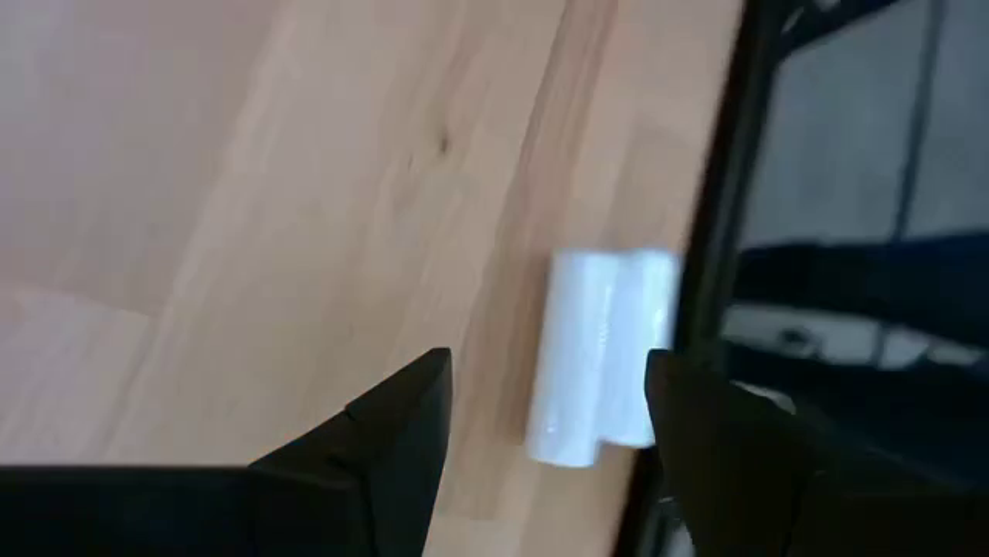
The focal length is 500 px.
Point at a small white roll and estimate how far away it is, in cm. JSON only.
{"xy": [561, 440], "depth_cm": 19.6}
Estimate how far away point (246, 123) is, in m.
0.168
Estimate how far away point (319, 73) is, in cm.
18.0
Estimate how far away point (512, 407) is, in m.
0.214
